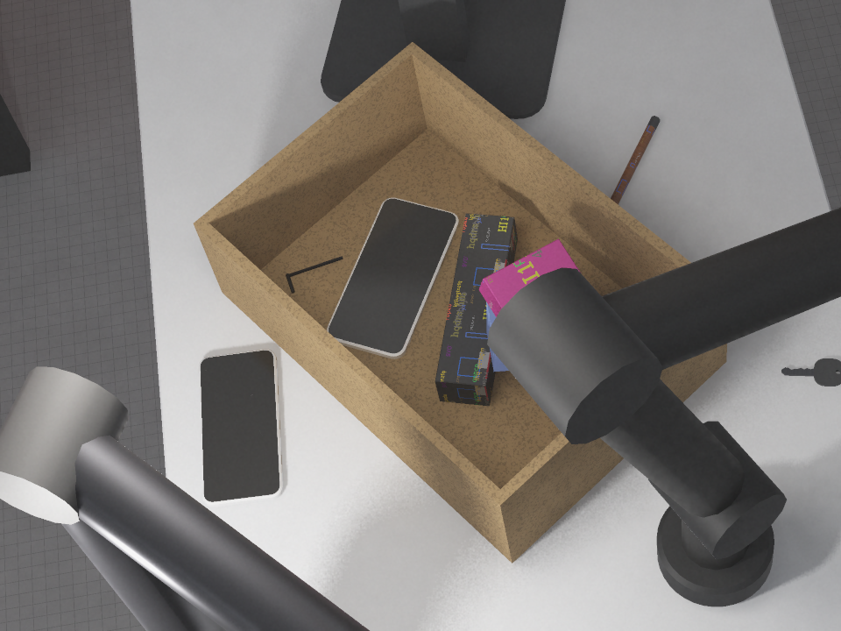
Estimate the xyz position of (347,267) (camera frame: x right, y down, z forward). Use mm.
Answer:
(-67, -44, 1754)

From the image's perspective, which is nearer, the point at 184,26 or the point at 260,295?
the point at 260,295

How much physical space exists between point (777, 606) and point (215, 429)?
50.3 cm

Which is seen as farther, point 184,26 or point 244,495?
point 184,26

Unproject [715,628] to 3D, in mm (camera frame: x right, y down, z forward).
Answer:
(237, 252, 1549)

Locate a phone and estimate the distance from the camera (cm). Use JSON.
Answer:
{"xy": [393, 278], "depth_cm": 173.3}

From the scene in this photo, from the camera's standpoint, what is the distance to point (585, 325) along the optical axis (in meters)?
1.111

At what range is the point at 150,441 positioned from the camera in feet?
9.040

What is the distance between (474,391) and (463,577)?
0.161 m

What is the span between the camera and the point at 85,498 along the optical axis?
1091 millimetres

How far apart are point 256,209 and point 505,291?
0.256 meters

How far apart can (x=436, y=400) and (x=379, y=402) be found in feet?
0.377

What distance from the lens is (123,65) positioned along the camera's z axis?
3.096m

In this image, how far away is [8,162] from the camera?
2.984m

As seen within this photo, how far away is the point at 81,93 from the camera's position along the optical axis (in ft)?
10.100

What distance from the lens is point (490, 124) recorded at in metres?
1.688

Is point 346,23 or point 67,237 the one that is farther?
point 67,237

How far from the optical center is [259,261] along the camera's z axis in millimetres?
1754
